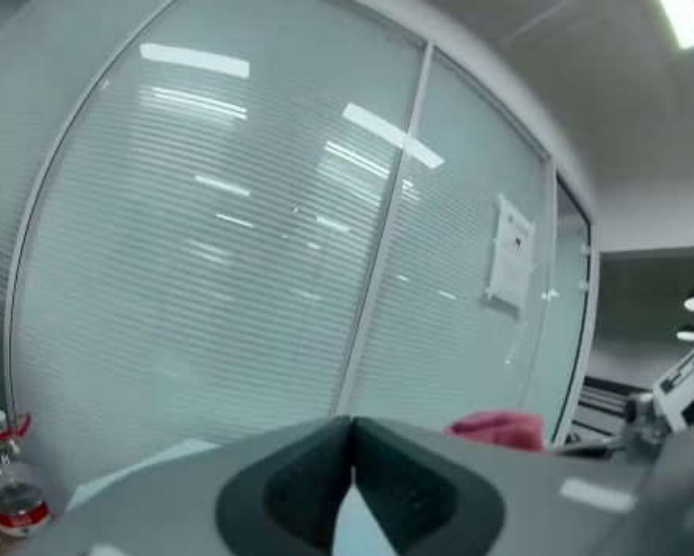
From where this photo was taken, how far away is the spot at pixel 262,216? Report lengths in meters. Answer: About 0.669 meters
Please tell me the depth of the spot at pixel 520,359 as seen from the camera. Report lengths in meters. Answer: About 1.146 meters
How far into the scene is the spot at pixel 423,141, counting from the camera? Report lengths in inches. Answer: About 35.3 inches
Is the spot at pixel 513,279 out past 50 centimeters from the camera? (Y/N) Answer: Y
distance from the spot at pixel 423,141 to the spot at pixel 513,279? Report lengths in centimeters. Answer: About 81.3 centimeters
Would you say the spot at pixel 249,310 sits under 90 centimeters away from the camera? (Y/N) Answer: Y
